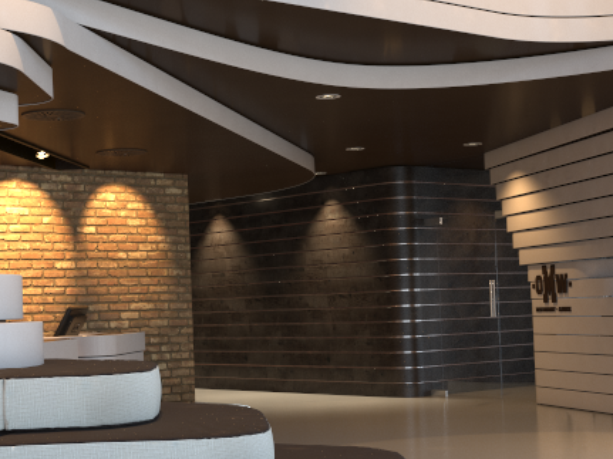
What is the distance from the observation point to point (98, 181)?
40.7 ft

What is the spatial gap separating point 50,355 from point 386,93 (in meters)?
3.27

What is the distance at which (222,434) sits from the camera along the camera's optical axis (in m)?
3.65

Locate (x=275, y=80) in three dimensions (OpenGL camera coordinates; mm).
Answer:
(-228, 1058, -8951)

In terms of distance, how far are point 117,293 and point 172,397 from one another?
1.27m

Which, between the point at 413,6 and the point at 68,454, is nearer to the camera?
the point at 68,454

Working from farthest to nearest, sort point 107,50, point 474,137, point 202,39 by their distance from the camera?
point 474,137 → point 202,39 → point 107,50

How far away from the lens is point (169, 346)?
12859 millimetres

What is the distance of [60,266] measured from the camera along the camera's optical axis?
12.0 metres

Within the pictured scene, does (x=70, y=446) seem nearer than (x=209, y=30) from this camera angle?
Yes

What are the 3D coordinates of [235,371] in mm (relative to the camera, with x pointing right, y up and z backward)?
(-958, -1908, -16755)

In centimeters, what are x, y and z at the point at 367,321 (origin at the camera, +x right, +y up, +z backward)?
(72, -110, -1501)

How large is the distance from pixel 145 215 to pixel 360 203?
326 centimetres

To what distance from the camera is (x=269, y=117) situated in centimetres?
1066

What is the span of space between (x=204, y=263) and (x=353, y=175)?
3084 mm

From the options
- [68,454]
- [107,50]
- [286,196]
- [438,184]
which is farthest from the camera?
[286,196]

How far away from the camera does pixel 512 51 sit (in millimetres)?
9304

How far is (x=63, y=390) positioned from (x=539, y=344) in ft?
32.2

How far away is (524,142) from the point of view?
12923mm

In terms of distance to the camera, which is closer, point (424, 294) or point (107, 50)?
point (107, 50)

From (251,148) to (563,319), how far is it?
12.1ft

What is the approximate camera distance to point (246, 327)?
16.6 m

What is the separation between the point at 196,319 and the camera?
17388 millimetres
